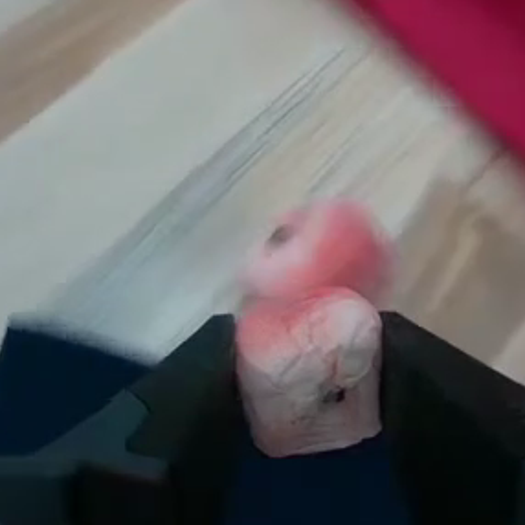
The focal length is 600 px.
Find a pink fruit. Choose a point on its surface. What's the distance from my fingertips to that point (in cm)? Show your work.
Where the fingertips would meet: pixel (303, 341), depth ≈ 11.0 cm
Pink fruit: pixel (309, 338), depth ≈ 9.8 cm
Ahead = object depth - fingertip depth = 9.8 - 11.0 = -1.2 cm
Right of the fingertips ≈ 0.0 cm
Down from the fingertips ≈ -0.2 cm
Distance = √(ahead² + right² + down²) = √((-1.2)² + 0.0² + (-0.2)²) = 1.2 cm
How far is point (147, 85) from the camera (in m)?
0.169
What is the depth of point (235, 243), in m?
0.153
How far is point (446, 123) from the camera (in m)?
0.167
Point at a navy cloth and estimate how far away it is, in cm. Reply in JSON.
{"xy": [312, 507], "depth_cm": 13.1}
